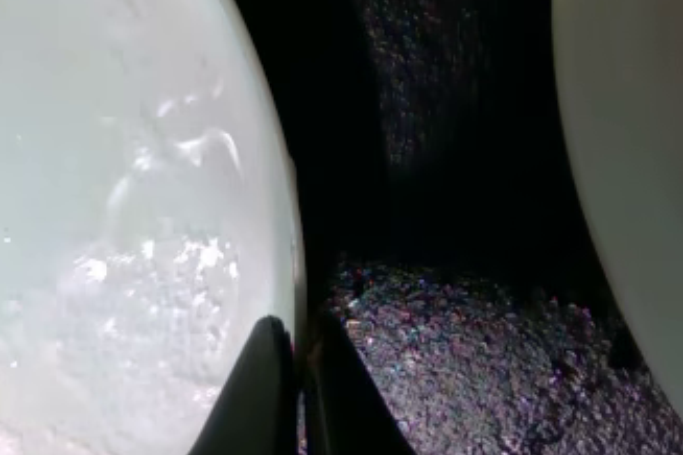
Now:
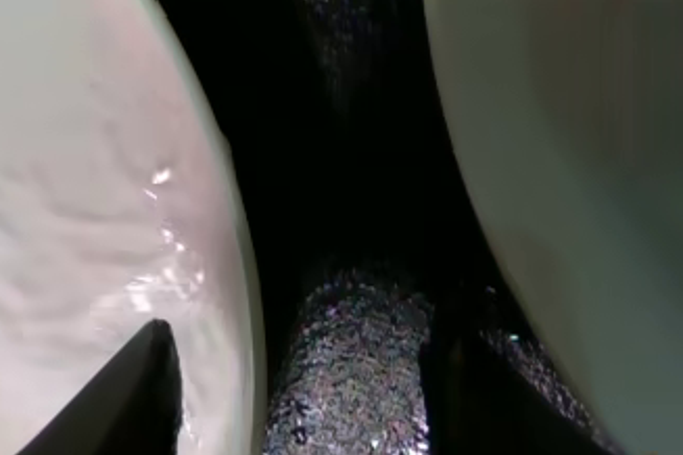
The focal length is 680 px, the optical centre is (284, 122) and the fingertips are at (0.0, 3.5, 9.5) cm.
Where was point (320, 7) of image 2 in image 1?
[431, 27]
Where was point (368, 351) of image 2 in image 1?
[458, 367]
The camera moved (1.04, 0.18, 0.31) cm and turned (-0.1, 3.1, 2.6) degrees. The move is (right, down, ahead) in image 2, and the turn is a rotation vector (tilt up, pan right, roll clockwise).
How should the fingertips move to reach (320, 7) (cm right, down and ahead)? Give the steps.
Same point in image 1: (431, 27)
Lens distortion: small
Corrected for the turn = (431, 27) rotated by (0.1, -3.1, -2.6) degrees = (389, 21)
Disparity in x = 389 - 320 = 69 px
Pixels from centre = 389 - 284 = 105 px
Depth = (focal length · move right - pixels from centre · move ahead) / disparity = (680 · 1.04 - 105 · 0.31) / 69 = (707.2 - 32.55) / 69 = 674.65 / 69 = 9.8 cm
Right of the camera = (x - centre x) · depth / focal length = (320 - 284) · 9.8 / 680 = 0.5 cm
Down from the camera = (y - centre y) · depth / focal length = (7 - 122) · 9.8 / 680 = -1.7 cm
From the fingertips = (right, down, depth) - fingertips = (0.5, -1.7, 9.8) - (0.0, 3.5, 9.5) = (0.5, -5.2, 0.3) cm
If I closed now, would that point be between the fingertips? no
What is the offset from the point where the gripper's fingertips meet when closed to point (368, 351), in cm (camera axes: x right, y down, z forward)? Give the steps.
Same point in image 1: (458, 367)
Lens distortion: small
Corrected for the turn = (458, 367) rotated by (0.1, -3.1, -2.6) degrees = (430, 355)
Disparity in x = 430 - 368 = 62 px
Pixels from centre = 430 - 284 = 146 px
Depth = (focal length · move right - pixels from centre · move ahead) / disparity = (680 · 1.04 - 146 · 0.31) / 62 = (707.2 - 45.26) / 62 = 661.94 / 62 = 10.7 cm
Right of the camera = (x - centre x) · depth / focal length = (368 - 284) · 10.7 / 680 = 1.3 cm
Down from the camera = (y - centre y) · depth / focal length = (351 - 122) · 10.7 / 680 = 3.6 cm
From the fingertips = (right, down, depth) - fingertips = (1.3, 3.6, 10.7) - (0.0, 3.5, 9.5) = (1.3, 0.1, 1.2) cm
If I closed now, would that point be between the fingertips? maybe
